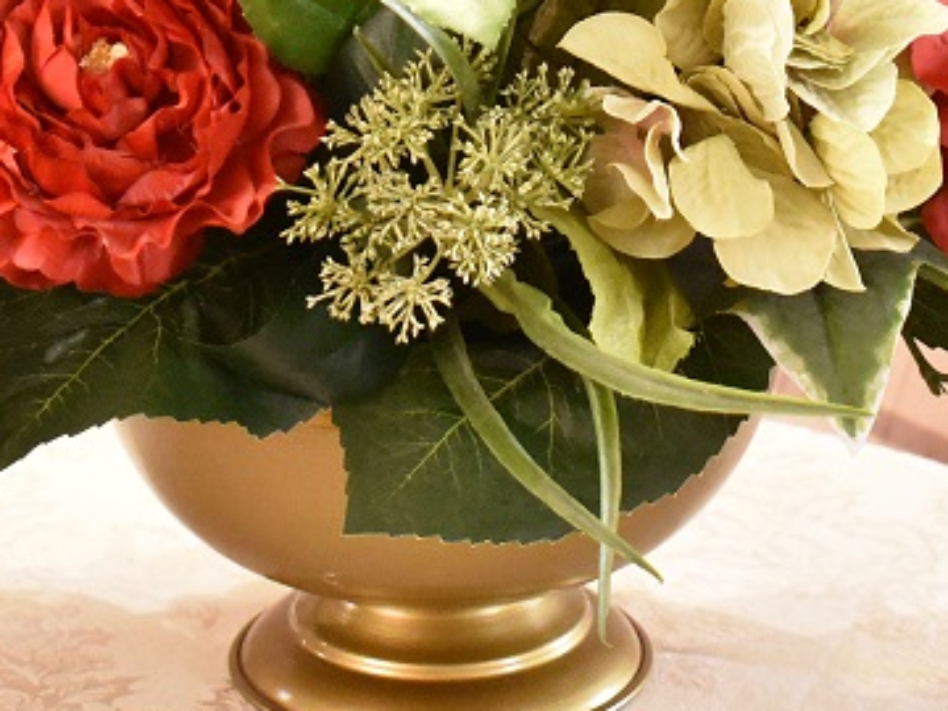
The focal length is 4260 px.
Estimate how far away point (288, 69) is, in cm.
118.7
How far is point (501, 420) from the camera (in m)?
1.186
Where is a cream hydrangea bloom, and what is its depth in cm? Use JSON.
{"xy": [772, 98], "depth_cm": 116.5}
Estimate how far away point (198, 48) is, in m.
1.165
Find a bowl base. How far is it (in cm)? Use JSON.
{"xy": [438, 667], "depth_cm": 133.3}
